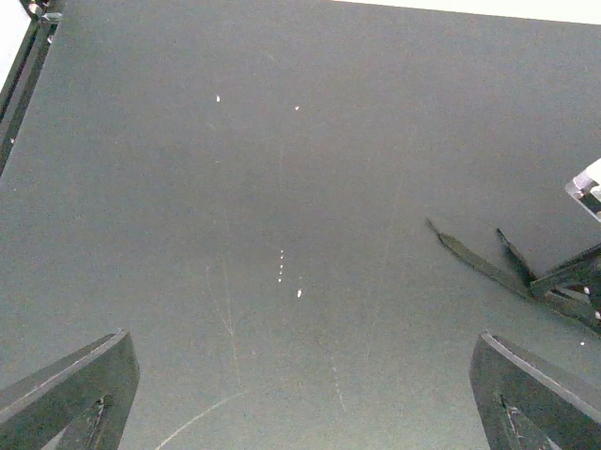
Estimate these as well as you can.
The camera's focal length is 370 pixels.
Tell me if pixel (424,340) is beyond 50 cm from the camera.
Options: No | Yes
No
Which lies at the greater depth: pixel (53,15) or pixel (424,411)?
Options: pixel (53,15) | pixel (424,411)
pixel (53,15)
Answer this for the image: pixel (499,162) closer to the camera than pixel (294,322)?
Options: Yes | No
No
camera to pixel (319,33) distance pls
Options: 99 cm | 216 cm | 46 cm | 21 cm
46 cm
So how far away from us is pixel (400,303) in this picture?
Options: 4 cm | 8 cm | 33 cm | 16 cm
33 cm
